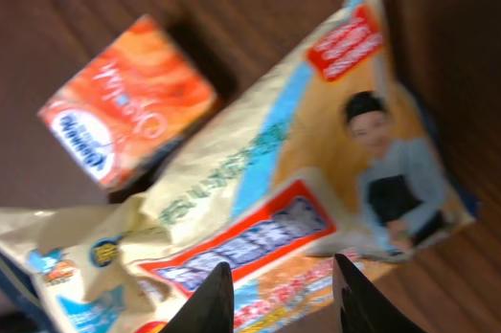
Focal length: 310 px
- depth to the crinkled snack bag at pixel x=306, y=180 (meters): 0.119
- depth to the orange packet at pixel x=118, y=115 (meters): 0.141
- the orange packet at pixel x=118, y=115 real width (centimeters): 6.9
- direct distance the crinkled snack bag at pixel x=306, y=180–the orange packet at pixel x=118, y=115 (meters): 0.090
